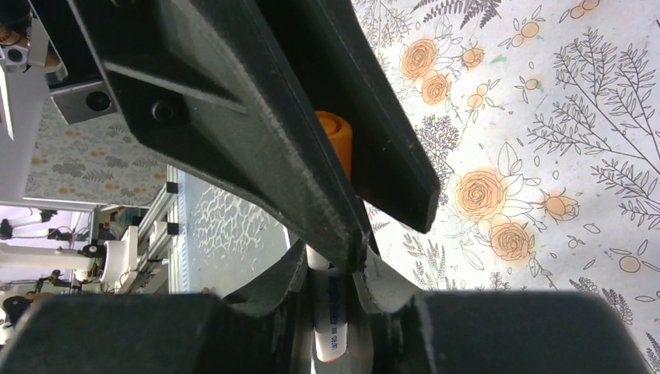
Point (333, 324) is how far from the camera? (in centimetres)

approximately 11 centimetres

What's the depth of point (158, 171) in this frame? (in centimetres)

approximately 222 centimetres

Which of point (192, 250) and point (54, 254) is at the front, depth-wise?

point (192, 250)

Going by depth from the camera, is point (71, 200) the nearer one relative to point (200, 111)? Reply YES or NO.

NO

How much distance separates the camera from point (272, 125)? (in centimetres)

approximately 6 centimetres

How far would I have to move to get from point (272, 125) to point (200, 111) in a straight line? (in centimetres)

approximately 4 centimetres

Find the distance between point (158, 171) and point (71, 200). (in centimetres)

approximately 51 centimetres

